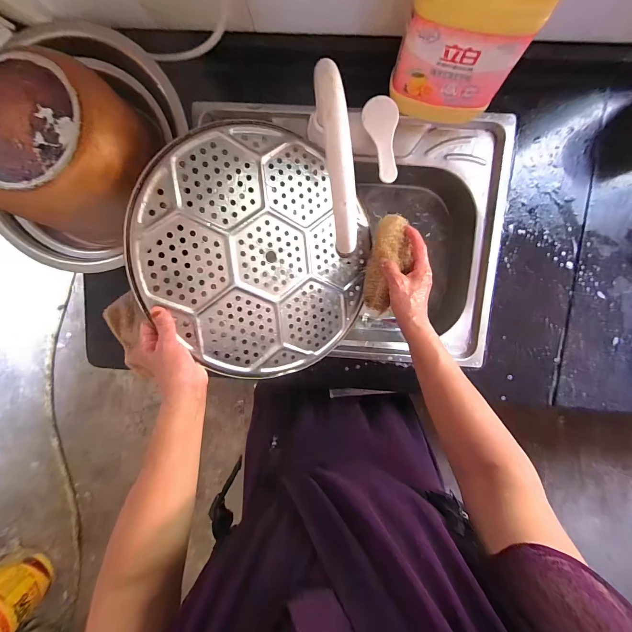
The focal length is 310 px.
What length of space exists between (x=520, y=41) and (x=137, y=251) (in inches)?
20.37

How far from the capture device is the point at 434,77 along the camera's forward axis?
0.404 meters

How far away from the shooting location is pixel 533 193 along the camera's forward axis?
1.665 feet

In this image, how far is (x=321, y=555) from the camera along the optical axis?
24.6cm

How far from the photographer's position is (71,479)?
1.325 meters

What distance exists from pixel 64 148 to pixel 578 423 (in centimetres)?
172.6

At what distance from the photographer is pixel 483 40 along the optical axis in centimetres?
35.2

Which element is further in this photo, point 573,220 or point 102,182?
point 573,220

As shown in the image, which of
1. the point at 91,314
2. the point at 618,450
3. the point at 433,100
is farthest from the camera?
the point at 618,450

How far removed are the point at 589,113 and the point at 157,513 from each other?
0.819 m

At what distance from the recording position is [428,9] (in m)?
0.339

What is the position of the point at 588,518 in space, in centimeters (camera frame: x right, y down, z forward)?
(116.2, 86.4, 131.5)

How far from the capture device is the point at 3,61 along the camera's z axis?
36.2 cm

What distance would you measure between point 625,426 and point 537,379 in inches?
40.90

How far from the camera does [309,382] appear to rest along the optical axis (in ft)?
2.151

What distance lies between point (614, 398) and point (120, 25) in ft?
3.330

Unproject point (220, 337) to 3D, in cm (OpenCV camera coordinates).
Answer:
(-14.2, 3.1, 45.4)

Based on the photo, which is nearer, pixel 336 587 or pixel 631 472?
pixel 336 587

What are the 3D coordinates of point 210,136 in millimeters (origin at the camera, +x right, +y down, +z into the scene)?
(-142, -244, 418)

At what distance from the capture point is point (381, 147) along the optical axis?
424 millimetres

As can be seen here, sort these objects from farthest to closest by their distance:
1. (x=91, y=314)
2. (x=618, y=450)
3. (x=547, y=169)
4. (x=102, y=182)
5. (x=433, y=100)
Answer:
1. (x=618, y=450)
2. (x=91, y=314)
3. (x=547, y=169)
4. (x=433, y=100)
5. (x=102, y=182)

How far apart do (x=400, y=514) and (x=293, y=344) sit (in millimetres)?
288

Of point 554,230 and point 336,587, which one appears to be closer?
point 336,587
